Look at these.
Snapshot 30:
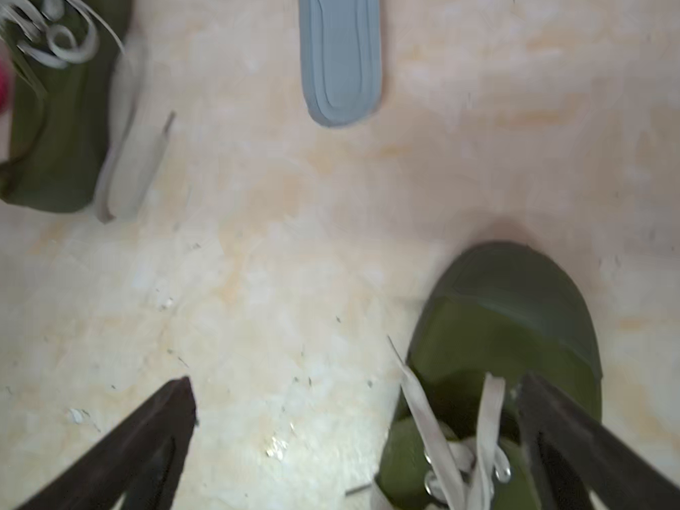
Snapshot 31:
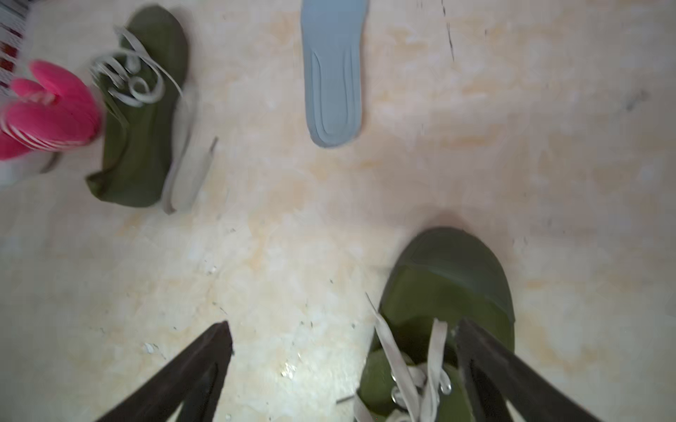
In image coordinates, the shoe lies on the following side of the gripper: right.
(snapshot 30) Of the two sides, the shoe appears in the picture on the right.
